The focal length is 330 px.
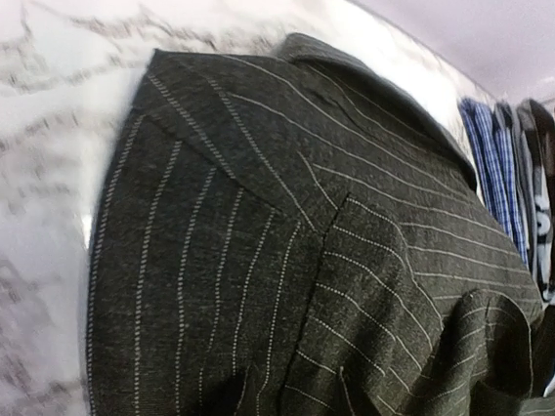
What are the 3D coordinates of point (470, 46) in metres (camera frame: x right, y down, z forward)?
(0.212, -0.181, 0.292)

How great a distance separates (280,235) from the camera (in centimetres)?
10.5

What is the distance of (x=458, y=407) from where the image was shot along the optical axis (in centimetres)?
13.3

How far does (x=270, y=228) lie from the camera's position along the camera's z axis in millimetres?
103

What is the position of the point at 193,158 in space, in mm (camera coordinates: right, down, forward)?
(-25, -15, 95)

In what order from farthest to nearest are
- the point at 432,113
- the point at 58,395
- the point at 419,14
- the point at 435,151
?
the point at 419,14
the point at 432,113
the point at 435,151
the point at 58,395

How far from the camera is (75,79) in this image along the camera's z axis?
83mm

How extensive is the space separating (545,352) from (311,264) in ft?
1.165

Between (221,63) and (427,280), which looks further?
(427,280)

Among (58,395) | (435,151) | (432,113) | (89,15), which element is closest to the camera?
(58,395)

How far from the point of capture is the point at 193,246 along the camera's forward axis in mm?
92

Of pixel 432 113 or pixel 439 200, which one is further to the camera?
pixel 432 113

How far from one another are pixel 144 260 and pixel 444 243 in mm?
139

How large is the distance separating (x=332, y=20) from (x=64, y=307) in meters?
0.186

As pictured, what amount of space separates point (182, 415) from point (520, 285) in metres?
0.244

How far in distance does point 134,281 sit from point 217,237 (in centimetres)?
2.7

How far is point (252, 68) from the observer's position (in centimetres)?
10.7

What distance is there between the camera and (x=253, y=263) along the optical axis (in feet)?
0.327

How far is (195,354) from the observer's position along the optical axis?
0.283 ft

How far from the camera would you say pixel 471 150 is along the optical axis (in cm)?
25.8

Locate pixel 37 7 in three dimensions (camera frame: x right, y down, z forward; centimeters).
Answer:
(-8.1, -6.7, 7.6)

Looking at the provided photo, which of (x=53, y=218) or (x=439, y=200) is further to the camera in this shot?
(x=439, y=200)

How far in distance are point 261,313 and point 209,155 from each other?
5.1 cm
